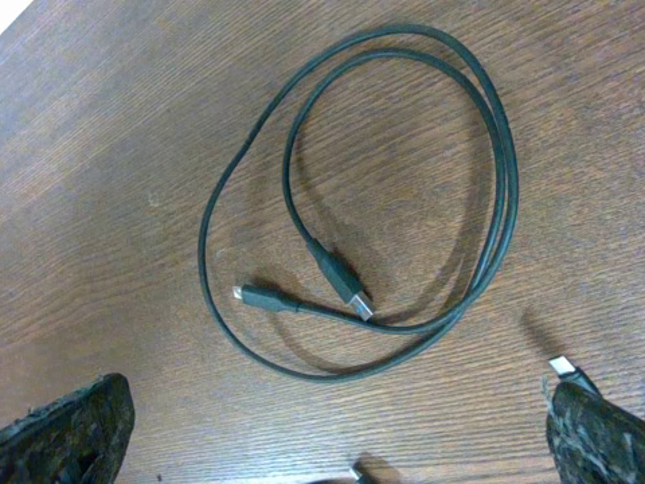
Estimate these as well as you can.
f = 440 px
the spot at pixel <108, 334> to the spot at pixel <504, 194> depth separation:
5.2 in.
the spot at pixel <337, 82> observed depth:
9.1 in.
nearest to cam (the spot at pixel <16, 180>|the spot at pixel <211, 324>):
The spot at pixel <211, 324>.
depth to the spot at pixel <141, 328>:
12.1 in.
camera depth of the spot at pixel <40, 273>:
14.3 in.
Euclidean distance the spot at pixel <16, 180> to the spot at pixel <40, 273>:
3.3 in.
